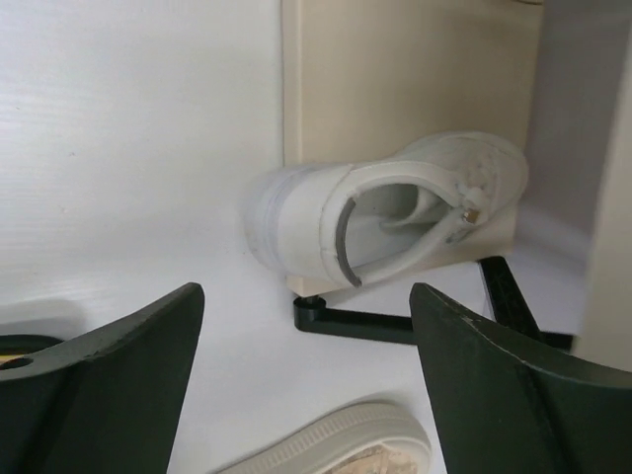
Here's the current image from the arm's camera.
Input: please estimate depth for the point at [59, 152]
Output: 21.2 cm
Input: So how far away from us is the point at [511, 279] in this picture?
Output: 32.9 cm
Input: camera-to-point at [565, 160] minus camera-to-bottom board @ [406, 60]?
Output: 7.4 cm
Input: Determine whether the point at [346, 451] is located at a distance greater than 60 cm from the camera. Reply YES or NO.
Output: NO
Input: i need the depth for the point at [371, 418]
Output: 35.4 cm
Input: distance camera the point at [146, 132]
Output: 23.1 cm
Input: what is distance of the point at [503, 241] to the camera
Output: 38.1 cm
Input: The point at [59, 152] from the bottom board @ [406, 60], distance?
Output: 23.2 cm
